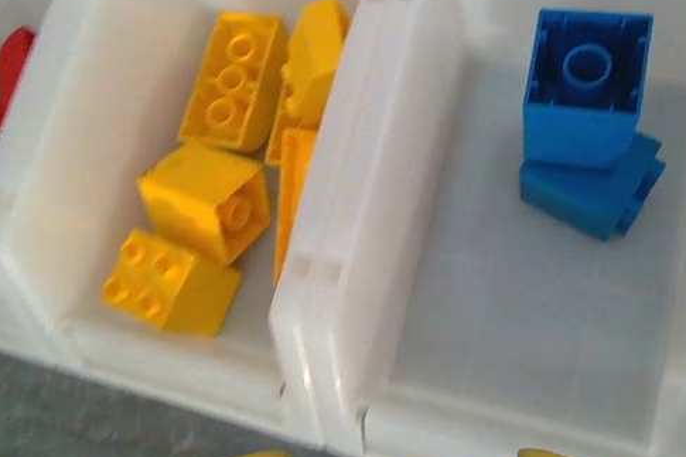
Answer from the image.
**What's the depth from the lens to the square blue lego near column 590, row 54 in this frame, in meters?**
0.157 meters.

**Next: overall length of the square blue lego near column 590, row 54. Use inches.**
I'd put the square blue lego near column 590, row 54 at 1.8 inches.

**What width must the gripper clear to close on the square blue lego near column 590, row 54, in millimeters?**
It measures about 32 millimeters.

